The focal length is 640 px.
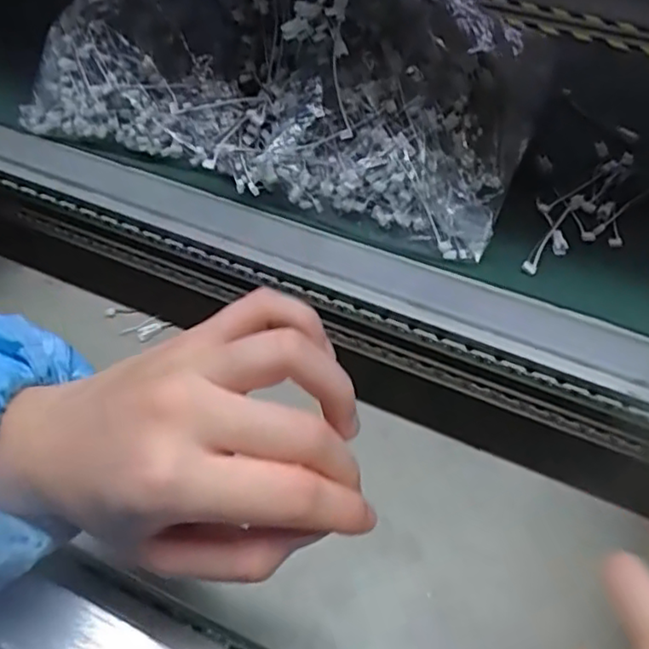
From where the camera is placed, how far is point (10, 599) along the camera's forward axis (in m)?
0.285

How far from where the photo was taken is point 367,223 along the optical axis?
46.7 centimetres

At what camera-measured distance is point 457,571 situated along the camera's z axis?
0.423 meters

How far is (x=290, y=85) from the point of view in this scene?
478 mm

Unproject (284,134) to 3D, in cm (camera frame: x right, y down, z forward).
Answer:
(-2.9, -13.8, 45.5)

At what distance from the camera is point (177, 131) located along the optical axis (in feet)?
1.679

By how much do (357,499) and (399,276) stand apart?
230mm

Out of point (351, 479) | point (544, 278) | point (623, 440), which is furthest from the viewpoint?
point (544, 278)

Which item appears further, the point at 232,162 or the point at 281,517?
the point at 232,162

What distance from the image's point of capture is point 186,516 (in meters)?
0.209

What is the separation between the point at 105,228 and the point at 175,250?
65 mm

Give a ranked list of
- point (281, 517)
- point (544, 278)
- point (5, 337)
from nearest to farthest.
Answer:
point (281, 517) → point (5, 337) → point (544, 278)

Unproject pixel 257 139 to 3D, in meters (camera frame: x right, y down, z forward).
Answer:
(-0.054, -0.150, 0.507)

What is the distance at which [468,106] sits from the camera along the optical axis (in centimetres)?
46.4

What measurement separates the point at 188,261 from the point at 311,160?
12.0 centimetres

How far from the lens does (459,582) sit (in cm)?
41.9

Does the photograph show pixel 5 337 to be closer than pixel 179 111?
Yes

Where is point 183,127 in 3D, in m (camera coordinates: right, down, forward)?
(-0.114, -0.159, 0.509)

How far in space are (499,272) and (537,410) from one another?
0.317 feet

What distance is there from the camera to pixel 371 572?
419 mm

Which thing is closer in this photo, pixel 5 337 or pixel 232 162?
pixel 5 337

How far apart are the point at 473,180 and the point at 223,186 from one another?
0.635ft

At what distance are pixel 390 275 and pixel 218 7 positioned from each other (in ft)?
0.995
